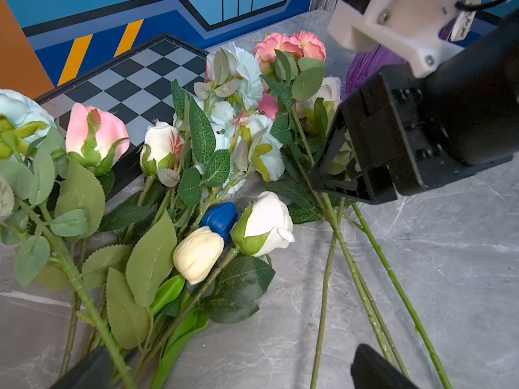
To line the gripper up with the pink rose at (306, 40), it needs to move 87 mm right.
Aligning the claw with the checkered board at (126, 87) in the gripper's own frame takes 142 mm left and 82 mm up.
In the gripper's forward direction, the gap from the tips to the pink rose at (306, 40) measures 294 mm.
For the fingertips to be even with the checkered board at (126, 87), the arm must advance 304 mm.
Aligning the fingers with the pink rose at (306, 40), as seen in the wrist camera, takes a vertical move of 131 mm up.
